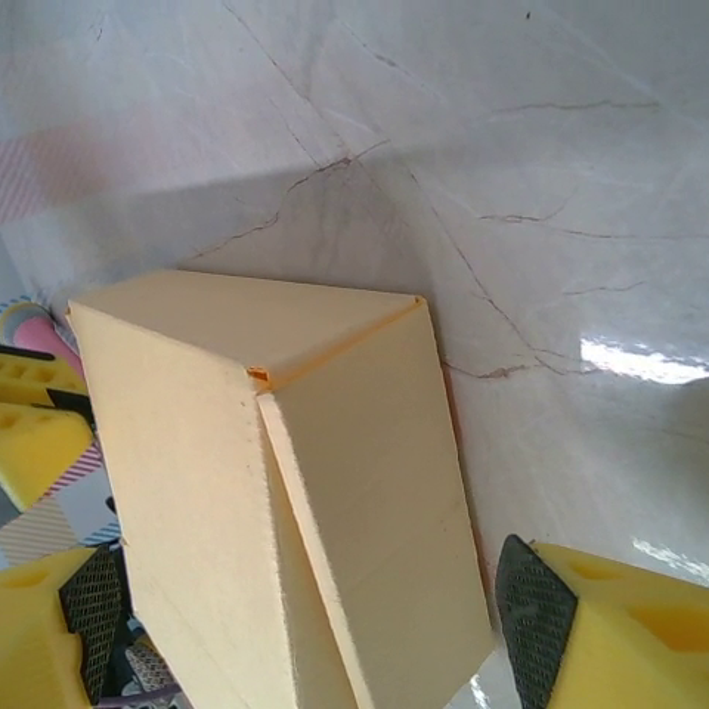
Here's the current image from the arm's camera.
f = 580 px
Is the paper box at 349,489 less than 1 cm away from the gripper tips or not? Nope.
